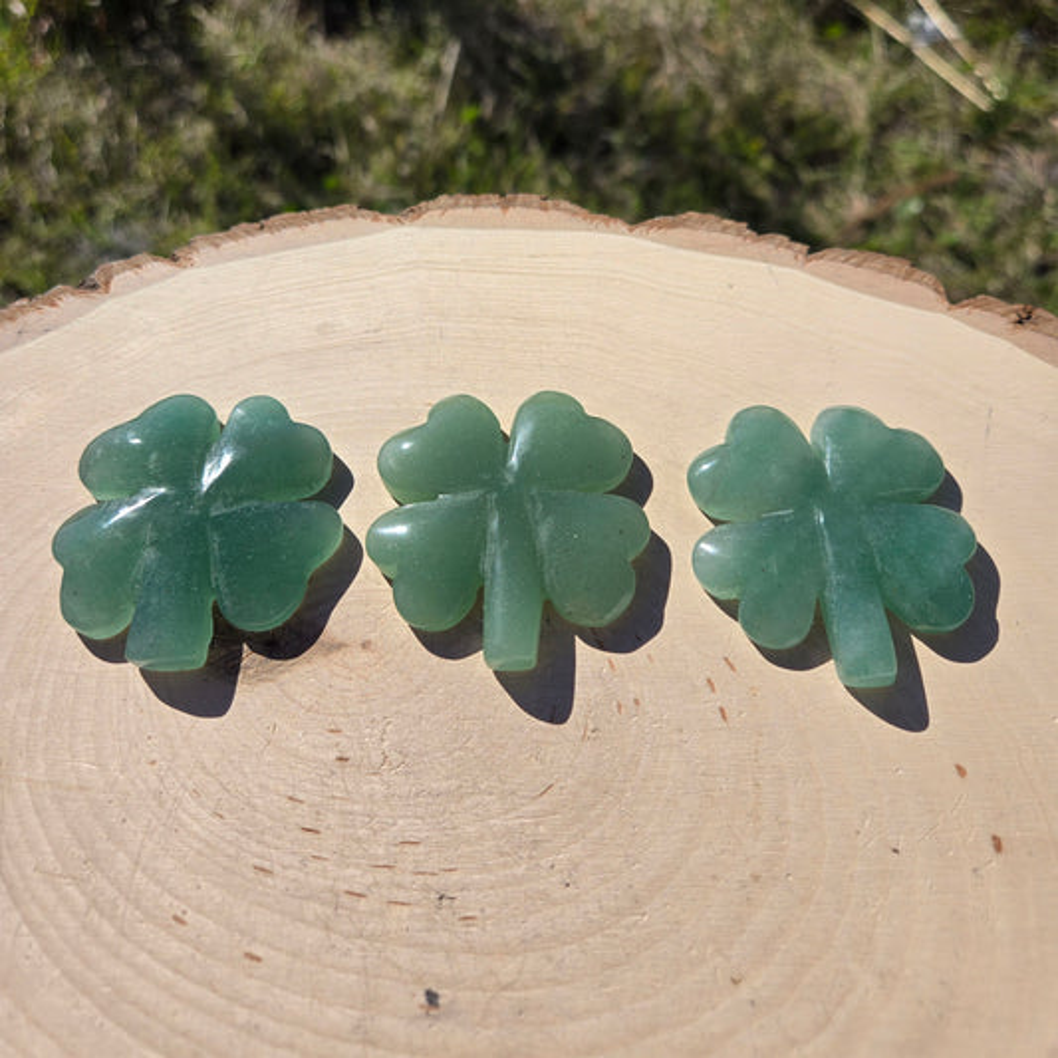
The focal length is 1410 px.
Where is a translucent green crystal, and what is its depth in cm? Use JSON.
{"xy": [830, 534], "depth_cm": 24.3}
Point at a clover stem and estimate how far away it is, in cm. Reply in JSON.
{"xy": [854, 604], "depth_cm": 23.7}
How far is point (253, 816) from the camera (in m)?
0.224
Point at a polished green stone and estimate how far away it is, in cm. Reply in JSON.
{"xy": [195, 527], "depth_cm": 24.1}
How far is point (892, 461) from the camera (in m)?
0.244
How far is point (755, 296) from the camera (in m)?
0.260
